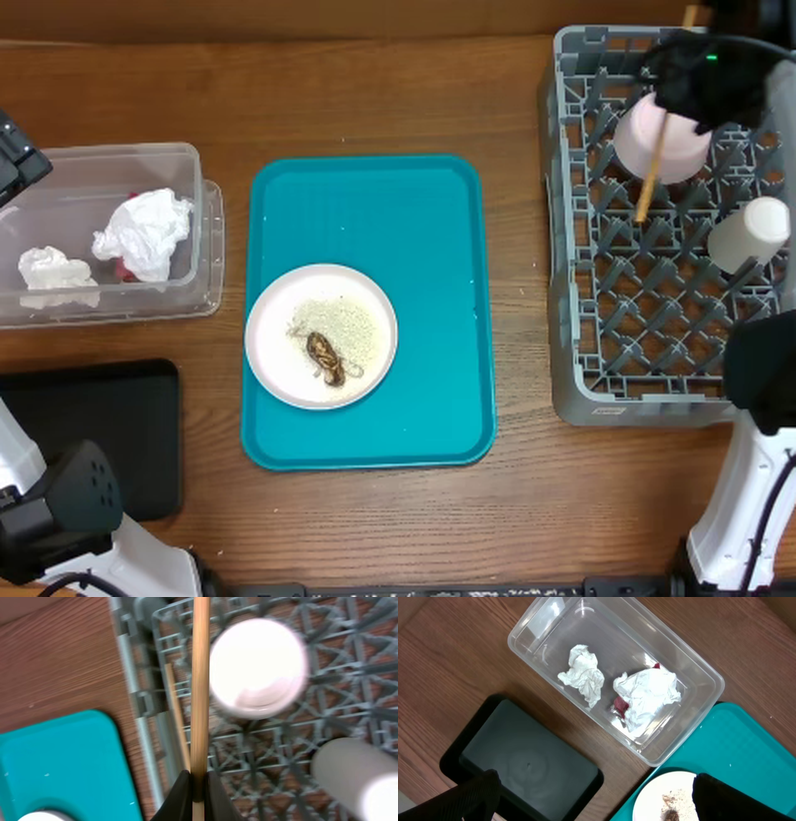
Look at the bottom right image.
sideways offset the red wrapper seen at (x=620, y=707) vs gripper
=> 4.3cm to the right
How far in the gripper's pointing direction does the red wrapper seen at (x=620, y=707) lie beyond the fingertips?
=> 27.2cm
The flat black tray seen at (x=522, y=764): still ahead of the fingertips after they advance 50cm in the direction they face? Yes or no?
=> no
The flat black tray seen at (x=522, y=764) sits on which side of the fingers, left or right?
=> left
